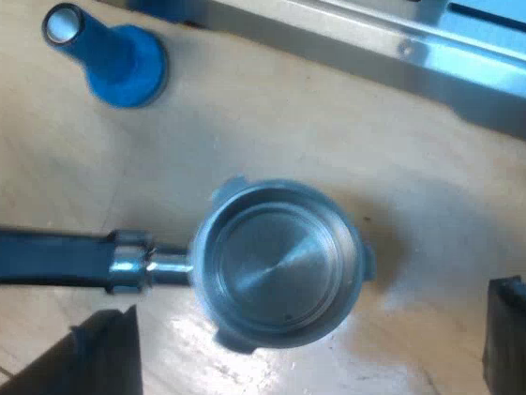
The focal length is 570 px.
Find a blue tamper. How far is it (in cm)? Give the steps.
Pixel: (113, 57)
Endpoints: (44, 38), (167, 81)
Apparent size = √((167 − 44)² + (81 − 38)²) = 130 px
True size ≈ 7.2 cm
Depth = focal length × true size / apparent size = 570 × 7.2 / 130 = 31.6 cm
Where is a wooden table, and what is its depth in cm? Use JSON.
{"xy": [267, 131], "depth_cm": 33.0}
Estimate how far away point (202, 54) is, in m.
0.344
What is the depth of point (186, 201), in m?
0.337
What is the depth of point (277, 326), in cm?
21.0
